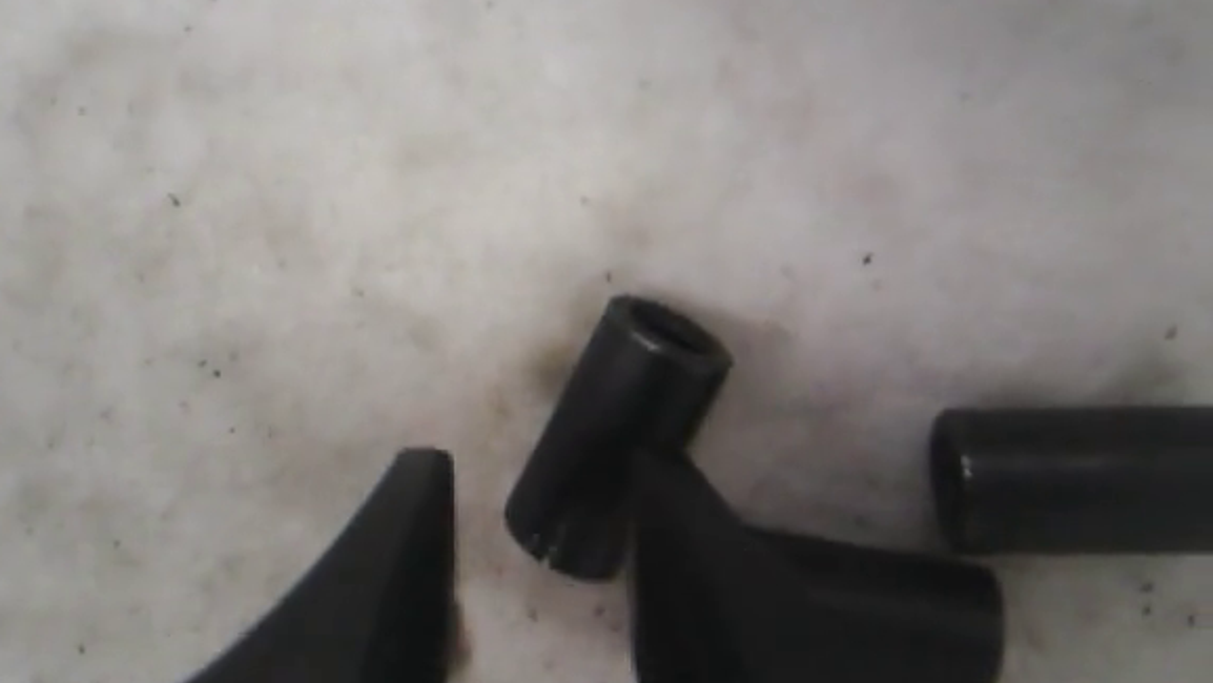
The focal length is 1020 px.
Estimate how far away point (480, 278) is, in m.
0.142
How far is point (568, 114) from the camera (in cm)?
13.6
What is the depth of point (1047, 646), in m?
0.140
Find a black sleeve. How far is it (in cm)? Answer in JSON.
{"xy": [619, 436], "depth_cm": 12.8}
